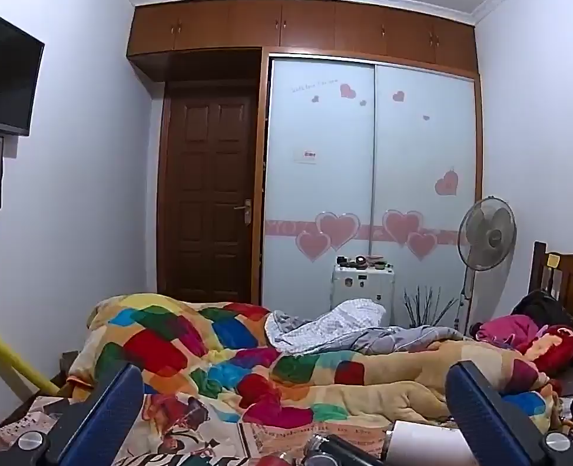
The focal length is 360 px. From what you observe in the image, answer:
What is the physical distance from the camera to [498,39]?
6.209 feet

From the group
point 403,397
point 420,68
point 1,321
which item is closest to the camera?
point 403,397

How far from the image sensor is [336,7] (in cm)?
221.4

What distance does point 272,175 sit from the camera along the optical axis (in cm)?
234.9

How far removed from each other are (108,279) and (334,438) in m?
2.21

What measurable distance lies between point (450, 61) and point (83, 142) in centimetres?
250.5

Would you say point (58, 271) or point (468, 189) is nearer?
point (58, 271)

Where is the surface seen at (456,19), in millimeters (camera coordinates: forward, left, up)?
(2185, -1267, 1656)

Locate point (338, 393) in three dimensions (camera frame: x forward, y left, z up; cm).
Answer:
(85.4, -13.2, -40.6)

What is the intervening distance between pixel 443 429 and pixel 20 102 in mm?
1731

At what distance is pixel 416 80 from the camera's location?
2.26 metres

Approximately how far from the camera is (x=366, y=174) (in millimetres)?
2330

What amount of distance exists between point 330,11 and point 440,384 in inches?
95.28

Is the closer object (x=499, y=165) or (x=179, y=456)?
(x=179, y=456)

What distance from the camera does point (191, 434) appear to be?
0.62m

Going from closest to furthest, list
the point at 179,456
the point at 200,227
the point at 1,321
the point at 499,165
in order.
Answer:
the point at 179,456 < the point at 1,321 < the point at 499,165 < the point at 200,227

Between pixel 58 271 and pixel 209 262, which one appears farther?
pixel 209 262

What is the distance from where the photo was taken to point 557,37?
1.26 meters

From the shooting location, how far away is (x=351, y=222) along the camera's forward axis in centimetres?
235.5

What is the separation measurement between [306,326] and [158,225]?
211.8cm

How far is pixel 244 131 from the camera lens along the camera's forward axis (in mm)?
2928

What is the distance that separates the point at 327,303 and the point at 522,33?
7.181ft

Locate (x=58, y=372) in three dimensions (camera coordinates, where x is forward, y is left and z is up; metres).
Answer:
(1.555, 1.236, -0.719)
